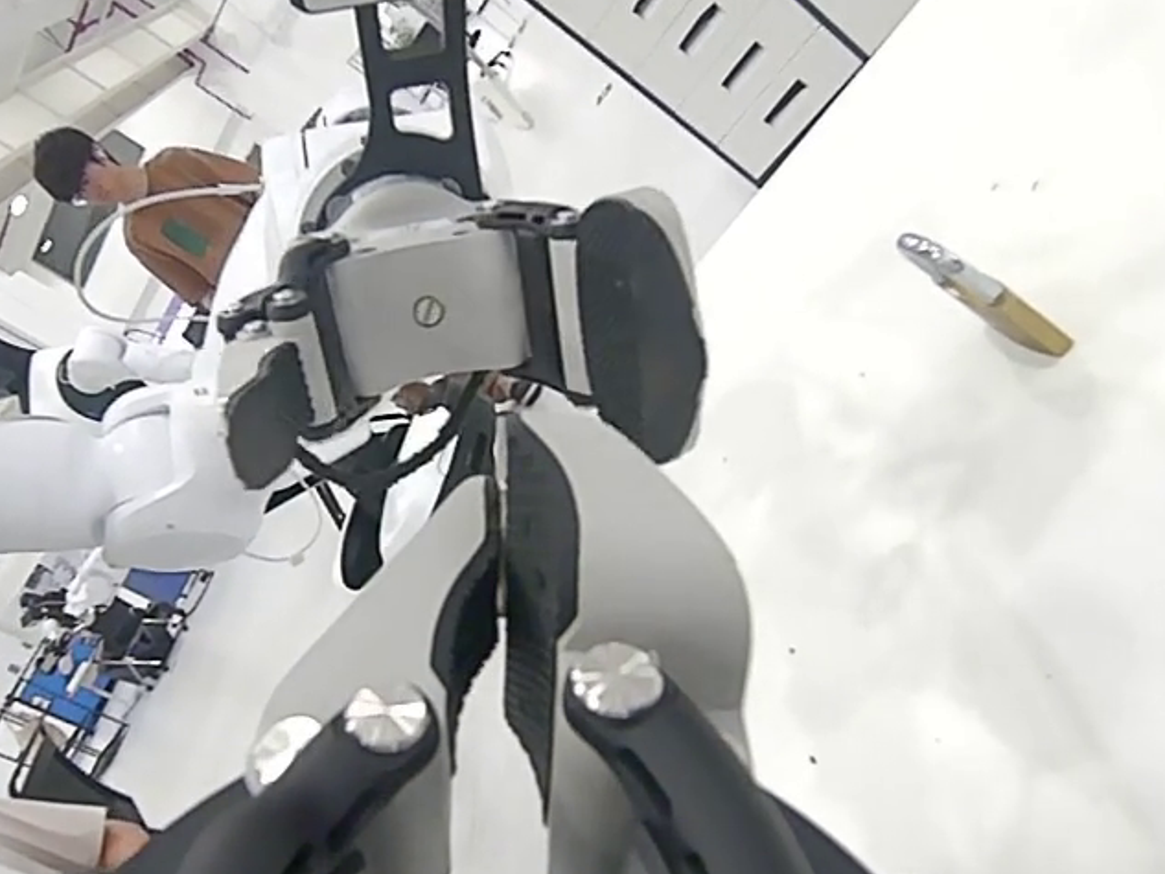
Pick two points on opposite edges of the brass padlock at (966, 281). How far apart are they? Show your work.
Actual span ≈ 6.9 cm
Edges: (902, 232), (1062, 355)
Apparent span = √((1062 − 902)² + (355 − 232)²) = 202 px
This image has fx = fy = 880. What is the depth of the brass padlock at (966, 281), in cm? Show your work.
Depth = focal length × actual span ÷ apparent span = 880 × 6.9 ÷ 202 = 30.1 cm
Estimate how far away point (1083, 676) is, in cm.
24.1
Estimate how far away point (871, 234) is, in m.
0.443
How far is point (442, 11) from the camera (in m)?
0.254
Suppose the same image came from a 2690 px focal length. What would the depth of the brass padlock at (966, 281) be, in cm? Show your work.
Depth = focal length × actual span ÷ apparent span = 2690 × 6.9 ÷ 202 = 91.9 cm
